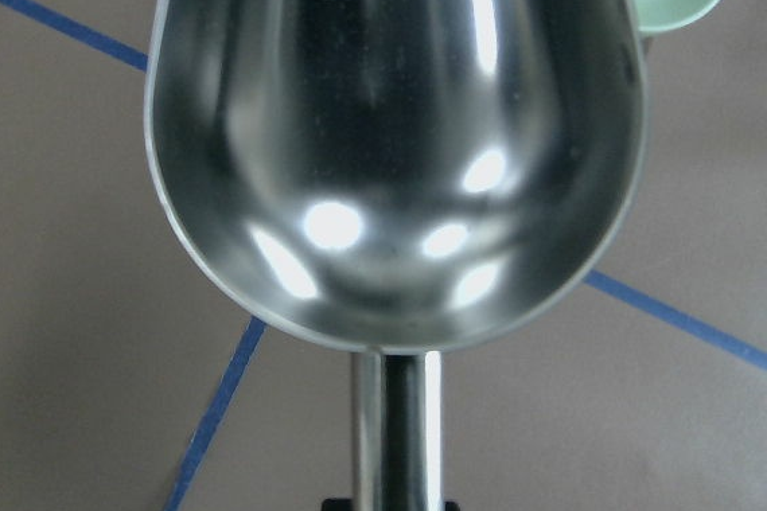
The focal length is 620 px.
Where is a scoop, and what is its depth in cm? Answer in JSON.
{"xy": [394, 98], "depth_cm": 14.9}
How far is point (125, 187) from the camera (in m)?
0.352
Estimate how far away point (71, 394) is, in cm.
33.3
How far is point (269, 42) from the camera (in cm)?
15.2
